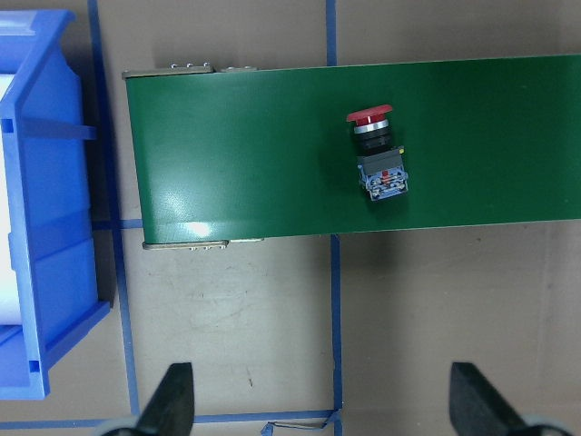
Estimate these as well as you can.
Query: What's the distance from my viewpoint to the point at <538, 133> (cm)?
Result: About 38.2 centimetres.
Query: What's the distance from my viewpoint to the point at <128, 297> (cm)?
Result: About 47.4 centimetres.
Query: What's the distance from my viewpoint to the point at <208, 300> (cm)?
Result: About 47.6 centimetres.
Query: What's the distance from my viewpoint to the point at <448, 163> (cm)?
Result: About 38.4 centimetres.
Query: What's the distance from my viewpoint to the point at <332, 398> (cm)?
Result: About 49.9 centimetres.
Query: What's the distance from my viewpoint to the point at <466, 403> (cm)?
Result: About 13.2 centimetres.
